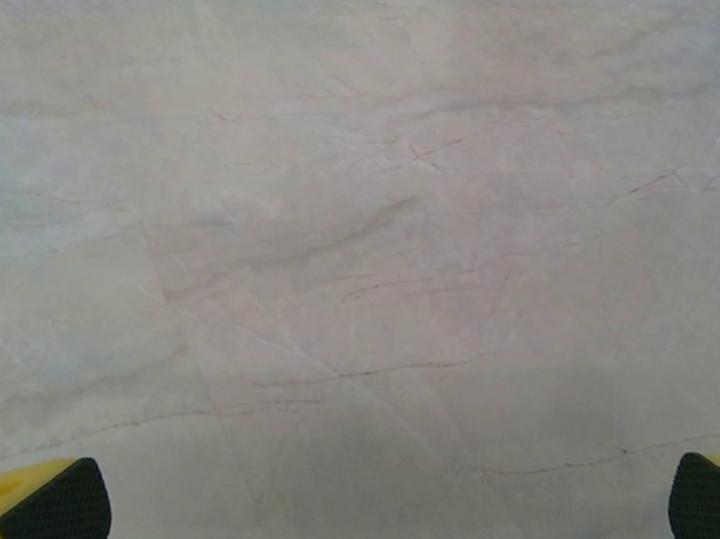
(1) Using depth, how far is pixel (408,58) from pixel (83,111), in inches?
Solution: 5.8
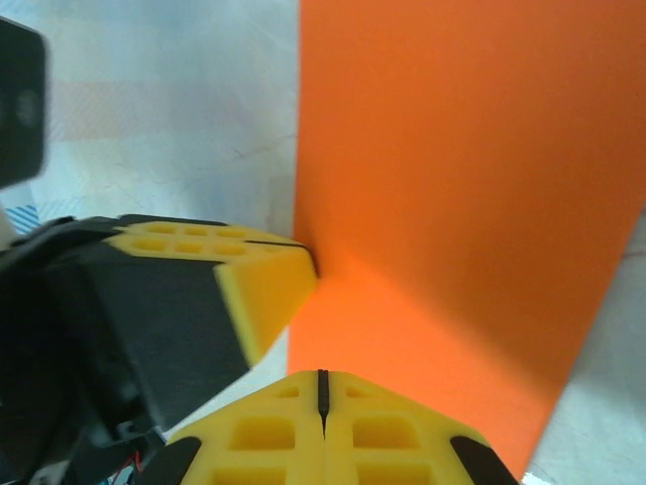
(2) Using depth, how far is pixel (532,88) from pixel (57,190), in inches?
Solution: 18.9
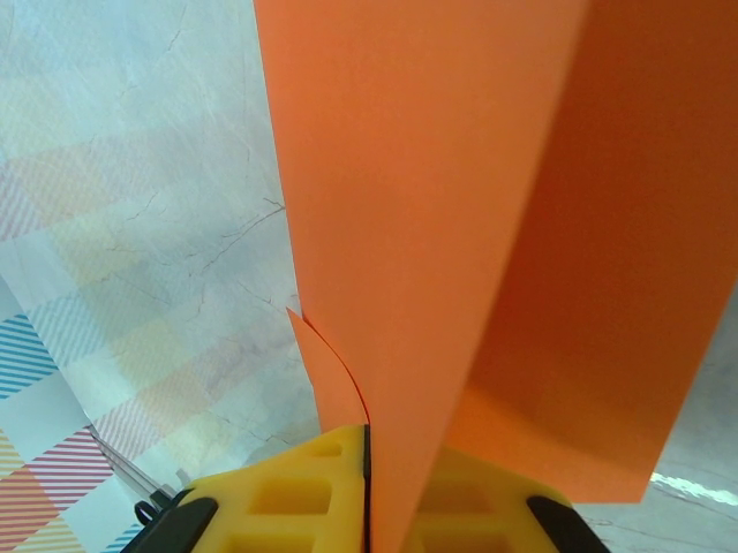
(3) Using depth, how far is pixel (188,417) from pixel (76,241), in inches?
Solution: 4.8
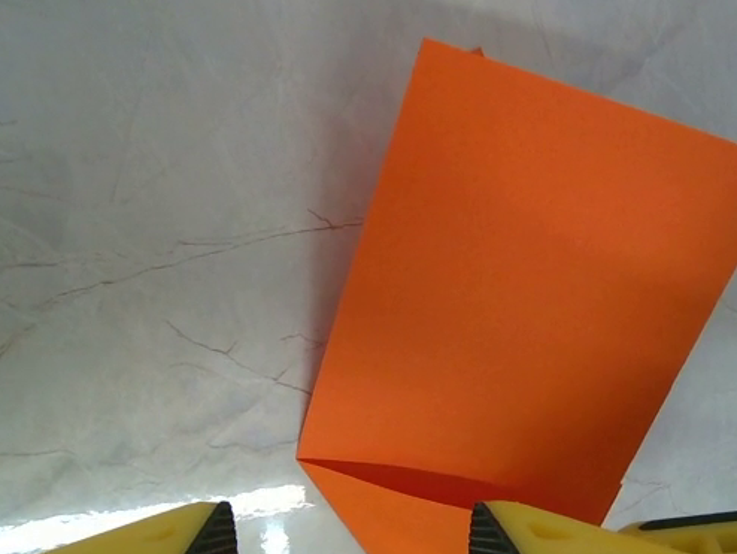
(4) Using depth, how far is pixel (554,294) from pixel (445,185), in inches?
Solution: 1.5
